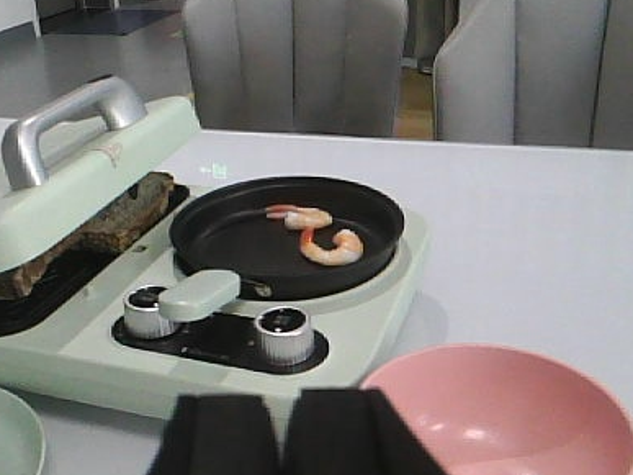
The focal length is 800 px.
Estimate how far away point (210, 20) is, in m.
1.755
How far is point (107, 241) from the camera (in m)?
0.575
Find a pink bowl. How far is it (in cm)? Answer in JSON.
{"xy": [522, 429], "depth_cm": 43.8}
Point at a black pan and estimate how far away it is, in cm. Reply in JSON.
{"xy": [221, 233], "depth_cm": 60.3}
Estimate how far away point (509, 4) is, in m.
1.271
